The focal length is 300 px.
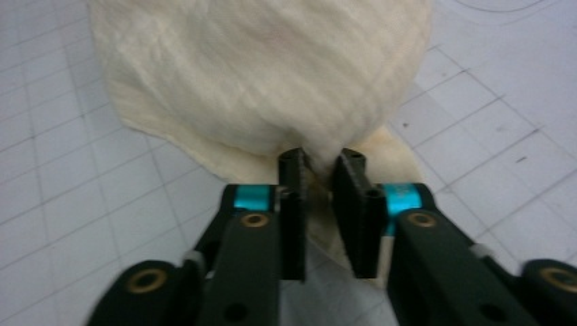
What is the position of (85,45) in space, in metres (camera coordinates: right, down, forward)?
(-0.116, -0.068, 0.169)

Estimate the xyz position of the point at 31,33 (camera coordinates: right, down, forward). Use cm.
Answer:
(-15.5, -7.9, 17.8)

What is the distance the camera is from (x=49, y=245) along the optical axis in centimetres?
11.2

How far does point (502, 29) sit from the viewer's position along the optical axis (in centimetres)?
14.6

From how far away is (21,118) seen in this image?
0.476 ft

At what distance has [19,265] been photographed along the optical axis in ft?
0.359

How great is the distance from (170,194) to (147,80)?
47 mm

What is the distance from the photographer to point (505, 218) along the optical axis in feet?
0.338

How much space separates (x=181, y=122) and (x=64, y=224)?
0.199 feet

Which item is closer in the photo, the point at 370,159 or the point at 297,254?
the point at 297,254

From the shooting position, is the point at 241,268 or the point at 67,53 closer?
the point at 241,268

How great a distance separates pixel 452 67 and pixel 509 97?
2.7cm

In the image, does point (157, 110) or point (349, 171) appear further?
point (157, 110)

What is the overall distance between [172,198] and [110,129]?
50 millimetres

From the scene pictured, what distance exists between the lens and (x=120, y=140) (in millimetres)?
133

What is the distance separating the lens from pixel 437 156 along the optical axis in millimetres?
116

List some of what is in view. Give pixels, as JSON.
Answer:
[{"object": "cloth", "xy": [272, 67]}]

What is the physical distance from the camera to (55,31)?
177 mm
